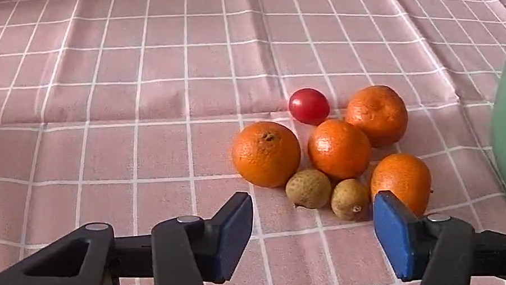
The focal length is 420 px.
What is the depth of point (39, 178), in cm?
23.4
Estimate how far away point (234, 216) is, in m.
0.116
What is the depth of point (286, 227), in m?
0.250
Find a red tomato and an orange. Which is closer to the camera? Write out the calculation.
Red tomato: at (308, 104), depth ~ 30.2 cm
Orange: at (264, 148), depth ~ 25.2 cm
Comparison: 25.2 < 30.2
Closer: orange
